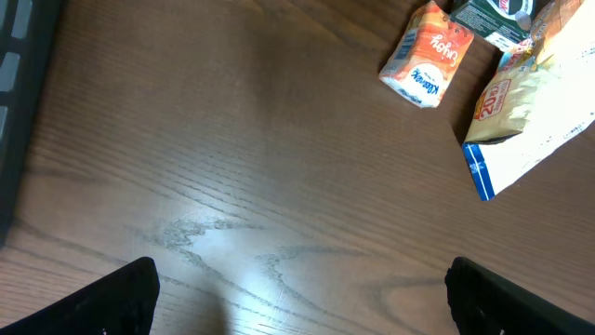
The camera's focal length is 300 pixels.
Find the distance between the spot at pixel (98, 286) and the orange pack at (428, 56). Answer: 0.260 meters
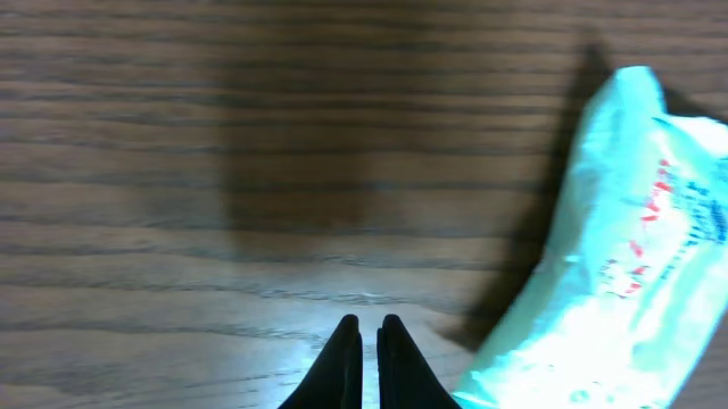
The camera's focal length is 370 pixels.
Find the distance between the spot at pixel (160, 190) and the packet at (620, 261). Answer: 0.135 meters
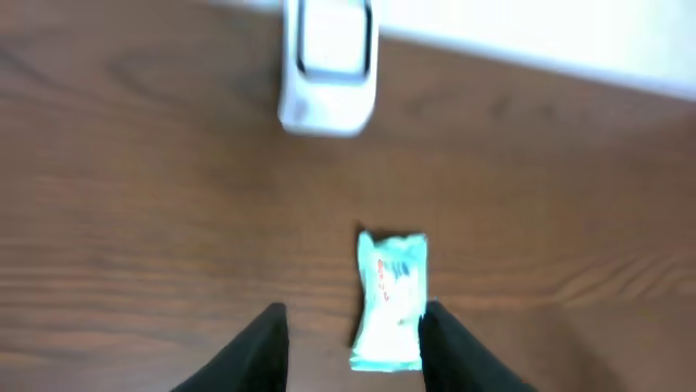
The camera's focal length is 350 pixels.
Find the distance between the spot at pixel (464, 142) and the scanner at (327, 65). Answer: 0.212 meters
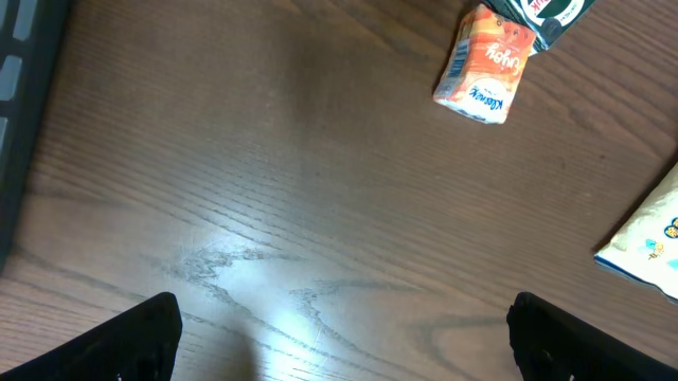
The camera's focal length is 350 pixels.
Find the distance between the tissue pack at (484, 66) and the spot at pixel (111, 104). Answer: 0.271 meters
